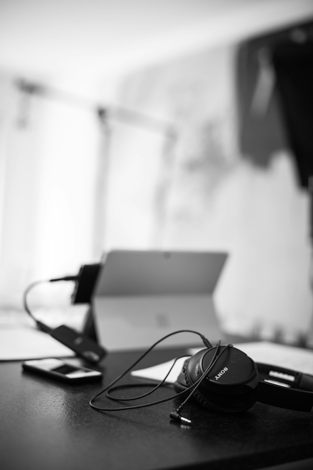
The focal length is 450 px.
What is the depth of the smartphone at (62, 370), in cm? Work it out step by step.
Edge pixels: (27, 360), (96, 380)
True size across the line of sight: about 14.5 cm
Size in pixels = sqrt((96 - 27)^2 + (380 - 360)^2) = 72 px
Depth = focal length * true size / size in pixels = 450 * 14.5 / 72 = 90.6 cm
